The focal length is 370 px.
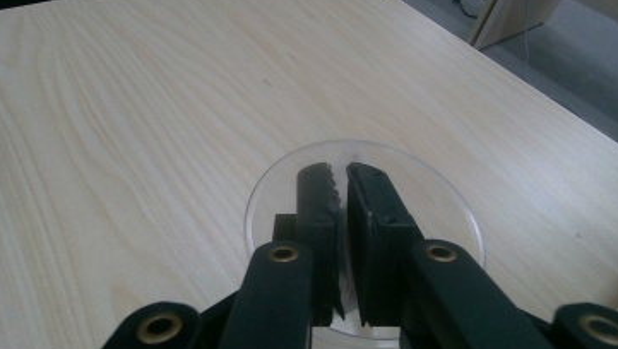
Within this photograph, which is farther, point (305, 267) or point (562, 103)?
point (562, 103)

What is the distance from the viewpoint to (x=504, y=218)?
0.775 ft

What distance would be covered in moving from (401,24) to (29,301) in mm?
358

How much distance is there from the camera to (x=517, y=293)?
20.7 centimetres

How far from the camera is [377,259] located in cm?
7.9

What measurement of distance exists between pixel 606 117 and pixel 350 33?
1.495m

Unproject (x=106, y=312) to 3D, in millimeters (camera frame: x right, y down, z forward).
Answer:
(-95, 65, 174)

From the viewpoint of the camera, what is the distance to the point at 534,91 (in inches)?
12.78

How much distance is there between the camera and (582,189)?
0.855 ft

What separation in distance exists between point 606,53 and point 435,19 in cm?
76.2

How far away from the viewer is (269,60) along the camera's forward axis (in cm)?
30.4

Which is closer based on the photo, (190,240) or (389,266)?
(389,266)

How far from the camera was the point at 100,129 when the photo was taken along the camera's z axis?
0.780 feet

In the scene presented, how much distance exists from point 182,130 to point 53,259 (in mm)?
104

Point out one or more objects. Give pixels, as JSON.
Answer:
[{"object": "clear round dish", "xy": [445, 194]}]

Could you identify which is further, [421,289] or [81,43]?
[81,43]

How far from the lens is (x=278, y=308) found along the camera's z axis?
0.189ft

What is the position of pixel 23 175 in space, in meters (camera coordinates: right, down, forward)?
(-0.165, 0.000, 0.211)
